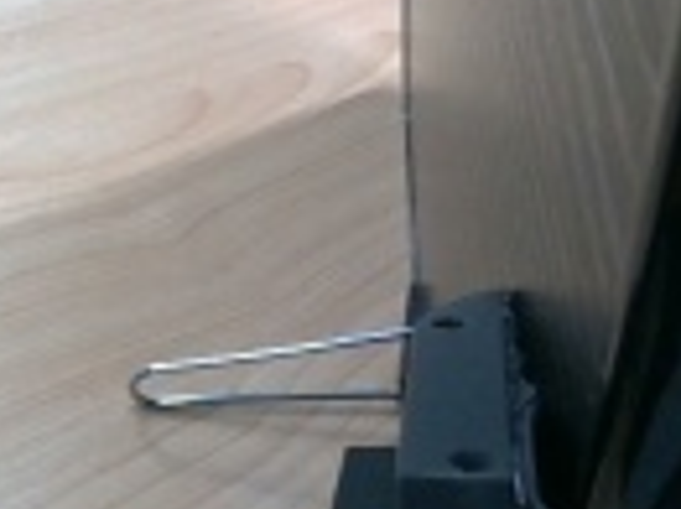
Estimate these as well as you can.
**Question:** Need the camera-distance difference: the spot at pixel (382,423) minus the spot at pixel (636,350). Answer in centimetres. No need to be exact.
**Answer:** About 23 centimetres

**Question:** How far is the spot at pixel (33,246) located from the spot at pixel (636,350) in centimetres? No need to be exact.
**Answer:** About 26 centimetres

**Question:** In this picture, how far from the camera is the spot at pixel (257,168) in centimetres? No need to be exact.
**Answer:** About 36 centimetres

